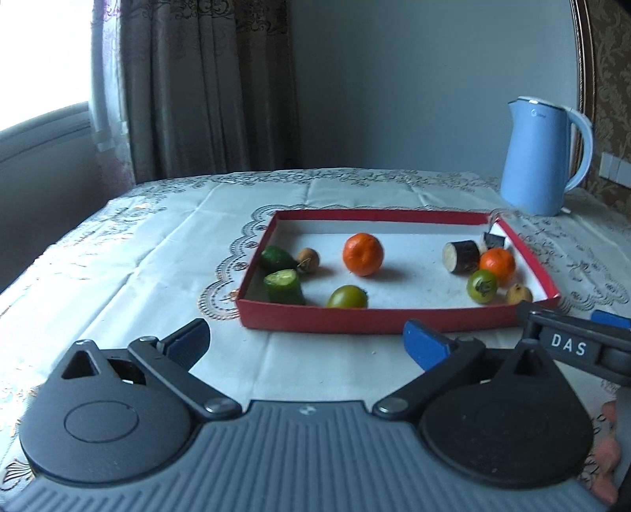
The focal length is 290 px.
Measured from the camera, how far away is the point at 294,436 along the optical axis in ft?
0.17

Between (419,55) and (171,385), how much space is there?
1286 millimetres

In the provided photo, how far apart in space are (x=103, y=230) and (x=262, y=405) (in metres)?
0.55

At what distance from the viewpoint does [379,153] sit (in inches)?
47.58

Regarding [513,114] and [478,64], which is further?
[478,64]

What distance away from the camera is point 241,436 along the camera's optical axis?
0.05 meters

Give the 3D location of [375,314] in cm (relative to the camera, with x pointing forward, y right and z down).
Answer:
(21.9, 5.2, 4.9)

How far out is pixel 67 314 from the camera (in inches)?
10.15

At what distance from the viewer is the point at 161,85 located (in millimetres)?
656

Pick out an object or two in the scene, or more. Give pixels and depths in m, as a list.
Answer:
- shallow red-walled cardboard tray (379,319): 0.223 m
- round orange mandarin (363,253): 0.287 m

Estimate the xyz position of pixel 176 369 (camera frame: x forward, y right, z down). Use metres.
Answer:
(0.075, -0.038, 0.035)

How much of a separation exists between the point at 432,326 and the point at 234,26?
1098mm

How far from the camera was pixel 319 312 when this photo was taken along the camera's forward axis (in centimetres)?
22.5

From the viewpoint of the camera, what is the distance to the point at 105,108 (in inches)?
24.68

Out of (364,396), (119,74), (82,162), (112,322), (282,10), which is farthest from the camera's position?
(282,10)

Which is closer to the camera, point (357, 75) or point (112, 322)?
point (112, 322)

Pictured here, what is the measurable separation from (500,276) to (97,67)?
3.400 ft

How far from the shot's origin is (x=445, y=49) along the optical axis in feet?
2.84
